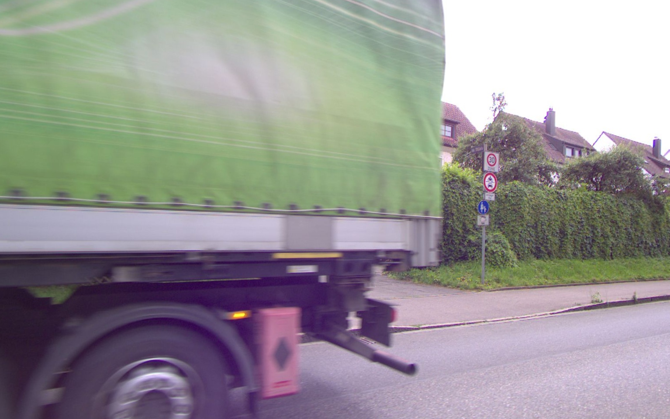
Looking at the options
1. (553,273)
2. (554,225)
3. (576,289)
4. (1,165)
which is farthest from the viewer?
(554,225)

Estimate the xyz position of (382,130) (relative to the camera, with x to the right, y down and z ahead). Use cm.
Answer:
(38, -60, 345)

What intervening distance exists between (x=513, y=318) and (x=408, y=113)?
6.60m

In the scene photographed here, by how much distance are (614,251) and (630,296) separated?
29.3 feet

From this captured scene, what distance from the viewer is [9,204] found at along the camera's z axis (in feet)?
7.34

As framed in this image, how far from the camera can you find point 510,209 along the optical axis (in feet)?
52.9

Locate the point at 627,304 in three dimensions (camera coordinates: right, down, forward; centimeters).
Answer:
(754, 234, 1071)

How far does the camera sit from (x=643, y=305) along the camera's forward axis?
1042cm

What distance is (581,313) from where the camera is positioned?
9.31m

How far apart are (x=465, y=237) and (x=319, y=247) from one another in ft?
4.83

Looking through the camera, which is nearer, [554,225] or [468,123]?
[468,123]

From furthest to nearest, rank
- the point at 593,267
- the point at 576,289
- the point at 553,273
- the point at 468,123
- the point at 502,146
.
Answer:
the point at 502,146 > the point at 593,267 > the point at 553,273 > the point at 576,289 > the point at 468,123

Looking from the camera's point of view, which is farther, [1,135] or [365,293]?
[365,293]

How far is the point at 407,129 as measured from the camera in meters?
3.52

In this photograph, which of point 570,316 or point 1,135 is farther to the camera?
point 570,316

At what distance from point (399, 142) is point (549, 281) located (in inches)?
491

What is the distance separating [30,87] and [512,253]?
15.8 m

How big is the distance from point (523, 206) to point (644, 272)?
586 cm

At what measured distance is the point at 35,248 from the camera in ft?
7.31

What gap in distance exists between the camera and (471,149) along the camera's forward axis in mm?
3877

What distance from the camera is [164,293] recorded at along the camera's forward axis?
403 centimetres

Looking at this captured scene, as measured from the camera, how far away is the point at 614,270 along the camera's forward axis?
53.8 feet

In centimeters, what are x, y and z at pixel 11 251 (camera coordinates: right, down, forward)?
(-163, 20, 222)
